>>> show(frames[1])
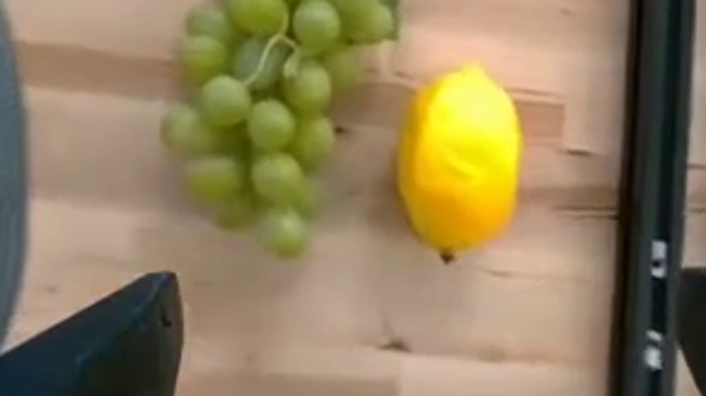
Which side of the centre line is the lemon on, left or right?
right
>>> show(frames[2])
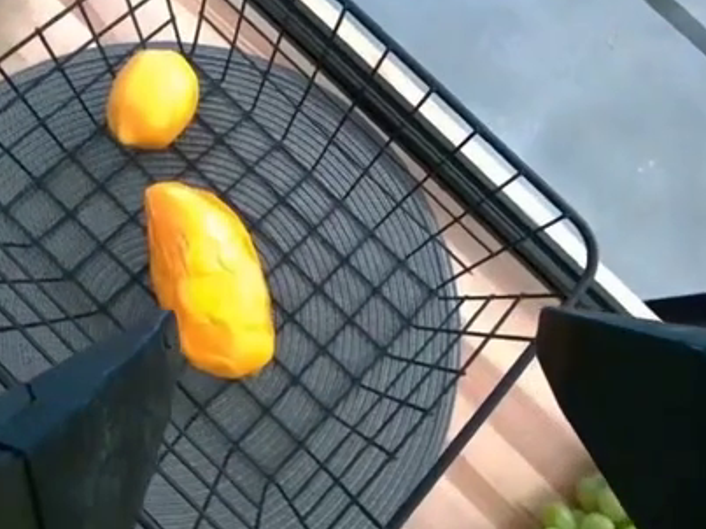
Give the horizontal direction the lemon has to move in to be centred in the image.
right
